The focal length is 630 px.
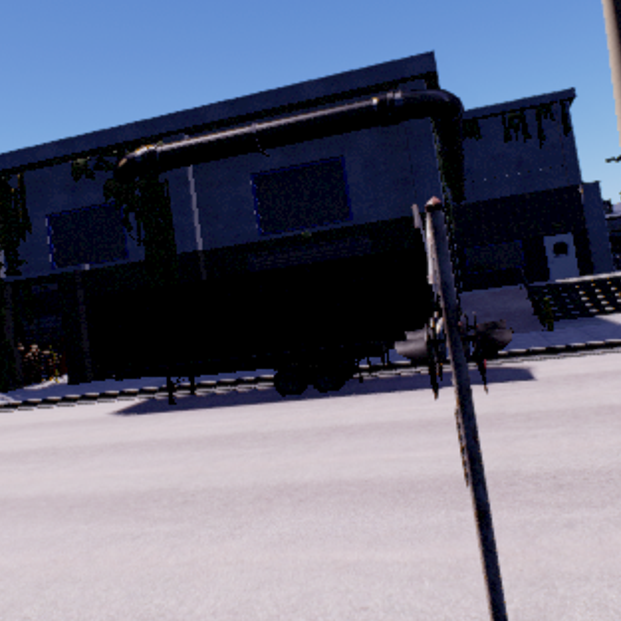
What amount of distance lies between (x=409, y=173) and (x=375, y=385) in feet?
32.6

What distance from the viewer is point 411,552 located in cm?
671

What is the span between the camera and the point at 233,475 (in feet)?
34.4

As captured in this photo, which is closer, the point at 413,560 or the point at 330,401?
the point at 413,560

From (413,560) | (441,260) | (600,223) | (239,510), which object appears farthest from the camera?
(600,223)

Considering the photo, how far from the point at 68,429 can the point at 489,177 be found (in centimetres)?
4331

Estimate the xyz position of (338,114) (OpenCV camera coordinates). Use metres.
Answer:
(0.99, -7.37, 23.04)

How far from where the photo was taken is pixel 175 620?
587 cm

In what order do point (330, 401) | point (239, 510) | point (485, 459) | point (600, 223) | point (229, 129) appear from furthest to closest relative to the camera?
1. point (600, 223)
2. point (229, 129)
3. point (330, 401)
4. point (485, 459)
5. point (239, 510)

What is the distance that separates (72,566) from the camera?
742 centimetres

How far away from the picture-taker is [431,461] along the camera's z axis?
32.4 feet

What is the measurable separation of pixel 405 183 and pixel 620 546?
19.4 metres

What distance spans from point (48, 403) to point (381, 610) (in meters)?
20.2

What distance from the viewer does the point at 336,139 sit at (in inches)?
978

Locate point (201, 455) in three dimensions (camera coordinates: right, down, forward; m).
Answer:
(-2.09, 2.67, 12.18)

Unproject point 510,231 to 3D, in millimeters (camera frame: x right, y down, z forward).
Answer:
(11319, -4712, 36619)

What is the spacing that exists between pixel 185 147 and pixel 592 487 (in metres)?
20.4

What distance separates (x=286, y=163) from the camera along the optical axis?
25387mm

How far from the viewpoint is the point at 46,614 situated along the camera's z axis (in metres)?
6.28

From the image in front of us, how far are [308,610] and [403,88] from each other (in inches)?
839

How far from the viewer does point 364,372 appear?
20251mm

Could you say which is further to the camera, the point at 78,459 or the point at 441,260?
the point at 78,459

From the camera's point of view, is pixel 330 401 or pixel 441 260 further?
pixel 330 401
